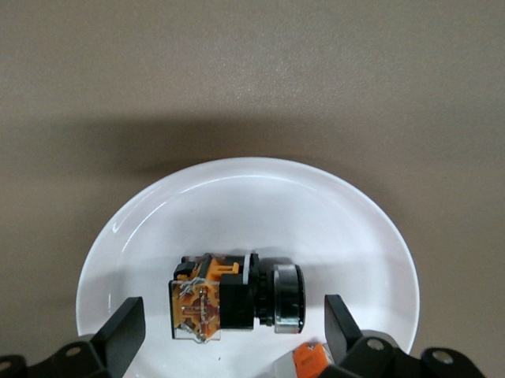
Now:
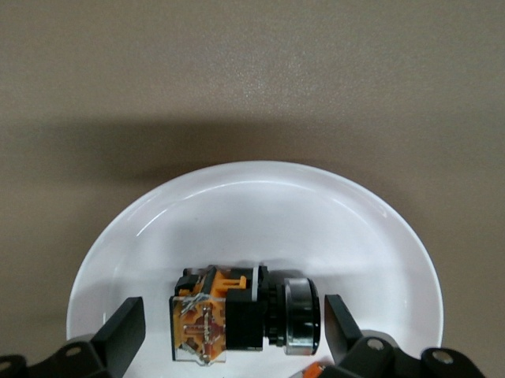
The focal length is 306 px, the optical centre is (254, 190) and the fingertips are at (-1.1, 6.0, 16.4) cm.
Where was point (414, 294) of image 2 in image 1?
[394, 279]
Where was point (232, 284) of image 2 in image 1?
[226, 270]
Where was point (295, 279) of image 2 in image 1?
[284, 265]
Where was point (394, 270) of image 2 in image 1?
[376, 258]
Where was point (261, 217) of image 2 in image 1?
[253, 209]
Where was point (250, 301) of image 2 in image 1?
[242, 284]
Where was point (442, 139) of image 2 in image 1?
[418, 136]
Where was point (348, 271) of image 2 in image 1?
[333, 258]
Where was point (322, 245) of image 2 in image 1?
[309, 235]
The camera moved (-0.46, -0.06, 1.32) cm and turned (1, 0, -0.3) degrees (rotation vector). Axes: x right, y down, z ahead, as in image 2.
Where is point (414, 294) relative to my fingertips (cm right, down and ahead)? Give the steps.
Match in image 1: (394, 279)
Lens distortion: small
With the camera's turn undone = (394, 279) rotated by (-1, 0, 0.3) degrees = (394, 286)
Disparity in x = 394 - 414 = -20 px
Pixels from centre = 394 - 254 = 140 px
Depth = (focal length · move right - pixels from centre · move ahead) / disparity = (306 · (-0.46) - 140 · 1.32) / (-20) = (-140.76 - 184.8) / (-20) = -325.56 / (-20) = 16.3 cm
Right of the camera = (x - centre x) · depth / focal length = (414 - 254) · 16.3 / 306 = 8.5 cm
Down from the camera = (y - centre y) · depth / focal length = (294 - 190) · 16.3 / 306 = 5.5 cm
From the fingertips = (right, down, depth) - fingertips = (8.5, 5.5, 16.3) - (-1.1, 6.0, 16.4) = (9.6, -0.5, -0.1) cm
Is that point where the fingertips would close? no
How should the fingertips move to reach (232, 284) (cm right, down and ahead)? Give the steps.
Match in image 1: (226, 270)
Lens distortion: small
With the camera's turn undone = (226, 270) rotated by (-1, 0, 0.3) degrees = (225, 276)
Disparity in y = 276 - 284 = -8 px, too small to triangulate
Estimated depth ≈ 14.4 cm
Right of the camera = (x - centre x) · depth / focal length = (232 - 254) · 14.4 / 306 = -1.0 cm
Down from the camera = (y - centre y) · depth / focal length = (284 - 190) · 14.4 / 306 = 4.4 cm
From the fingertips = (right, down, depth) - fingertips = (-1.0, 4.4, 14.4) - (-1.1, 6.0, 16.4) = (0.1, -1.6, -2.0) cm
Is that point where the fingertips would close? maybe
